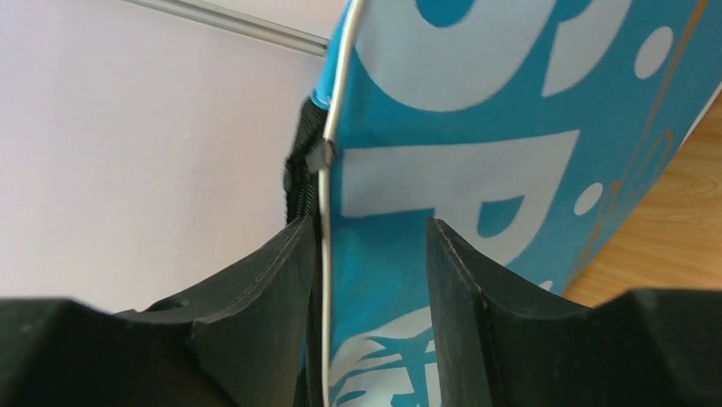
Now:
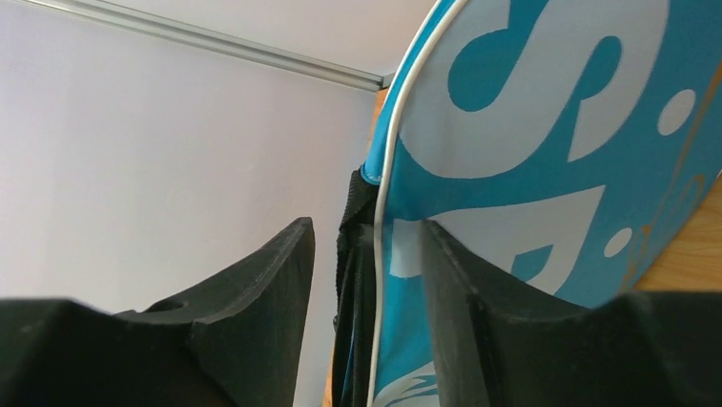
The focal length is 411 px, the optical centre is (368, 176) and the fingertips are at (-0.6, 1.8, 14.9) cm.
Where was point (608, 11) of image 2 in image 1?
out of view
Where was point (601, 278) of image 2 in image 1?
[569, 239]
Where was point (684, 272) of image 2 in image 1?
[652, 239]
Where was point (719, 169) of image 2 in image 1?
[689, 127]
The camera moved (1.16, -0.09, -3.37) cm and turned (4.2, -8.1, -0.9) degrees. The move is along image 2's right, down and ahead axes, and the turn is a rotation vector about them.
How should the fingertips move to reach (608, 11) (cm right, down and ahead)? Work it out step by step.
In image 1: out of view, so can't triangulate
Depth ≈ 13.7 cm
Right of the camera = (x - centre x) * depth / focal length = (608 - 368) * 13.7 / 411 = 8.0 cm
Down from the camera = (y - centre y) * depth / focal length = (11 - 176) * 13.7 / 411 = -5.5 cm
From the fingertips = (right, down, depth) - fingertips = (8.0, -5.5, 13.7) - (-0.6, 1.8, 14.9) = (8.6, -7.3, -1.2) cm
Between the fingers? no
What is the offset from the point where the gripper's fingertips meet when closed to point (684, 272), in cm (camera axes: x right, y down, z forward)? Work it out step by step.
In image 1: (652, 239)
Lens distortion: small
Corrected for the turn = (652, 239) rotated by (-4.2, 8.1, 0.9) degrees = (752, 286)
Shift in x = 752 - 684 = 68 px
Pixels from centre = 752 - 368 = 384 px
Depth = (focal length * move right - pixels from centre * move ahead) / shift = (411 * 1.16 - 384 * (-3.37)) / 68 = (476.76 - (-1294.08)) / 68 = 1770.84 / 68 = 26.0 cm
Right of the camera ≈ 20.3 cm
Down from the camera ≈ 6.2 cm
From the fingertips = (right, down, depth) - fingertips = (20.3, 6.2, 26.0) - (-0.6, 1.8, 14.9) = (20.9, 4.4, 11.1) cm
Between the fingers? no
